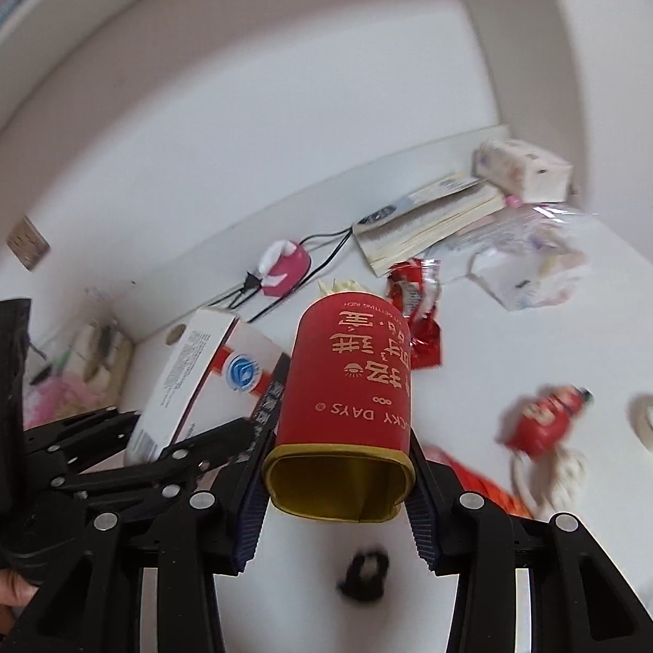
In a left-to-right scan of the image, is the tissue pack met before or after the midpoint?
after
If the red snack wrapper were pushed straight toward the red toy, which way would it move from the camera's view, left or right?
right
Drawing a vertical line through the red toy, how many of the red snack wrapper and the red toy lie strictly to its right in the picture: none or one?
none
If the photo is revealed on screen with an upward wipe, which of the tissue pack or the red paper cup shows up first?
the red paper cup
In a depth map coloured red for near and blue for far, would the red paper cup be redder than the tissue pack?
yes
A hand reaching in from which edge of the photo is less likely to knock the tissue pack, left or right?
left
